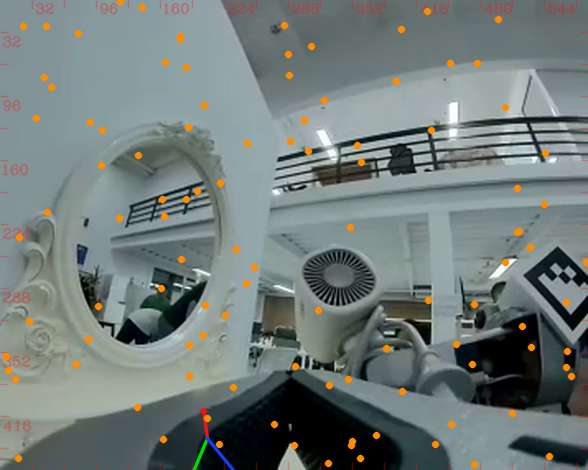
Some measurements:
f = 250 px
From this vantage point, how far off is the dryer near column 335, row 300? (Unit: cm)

18

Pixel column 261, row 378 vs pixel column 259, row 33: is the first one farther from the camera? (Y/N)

N

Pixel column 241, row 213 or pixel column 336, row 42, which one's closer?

pixel column 241, row 213

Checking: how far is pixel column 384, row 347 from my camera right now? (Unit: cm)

17

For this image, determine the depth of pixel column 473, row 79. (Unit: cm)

364

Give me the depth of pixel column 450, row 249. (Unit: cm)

231

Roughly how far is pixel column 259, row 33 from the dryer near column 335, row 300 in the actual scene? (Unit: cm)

526

